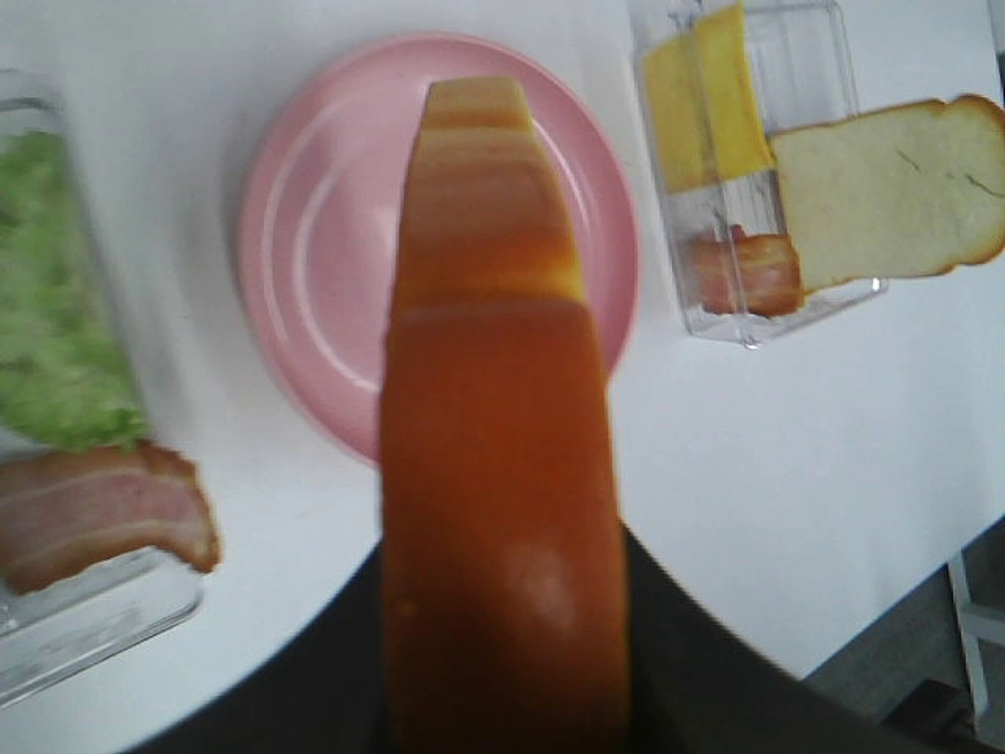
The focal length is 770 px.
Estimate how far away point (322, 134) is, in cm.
34.2
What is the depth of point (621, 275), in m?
0.415
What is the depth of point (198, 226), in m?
0.328
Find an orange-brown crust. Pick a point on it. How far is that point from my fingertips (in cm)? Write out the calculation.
Where the fingertips would meet: at (499, 546), depth ≈ 12.1 cm
Orange-brown crust: at (493, 470), depth ≈ 6.3 cm
Forward = object depth - fingertip depth = 6.3 - 12.1 = -5.8 cm
Right of the fingertips ≈ 0.0 cm
Down from the fingertips ≈ -2.1 cm
Straight-line distance = √(forward² + right² + down²) = √((-5.8)² + 0.0² + (-2.1)²) = 6.2 cm
